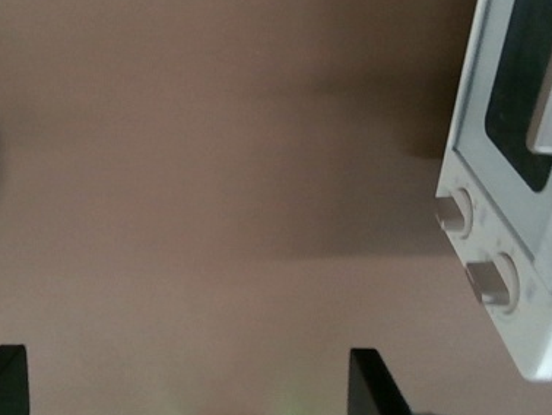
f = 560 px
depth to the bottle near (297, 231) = can't see any bottle
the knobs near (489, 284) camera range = 362 mm
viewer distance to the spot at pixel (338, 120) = 463 mm
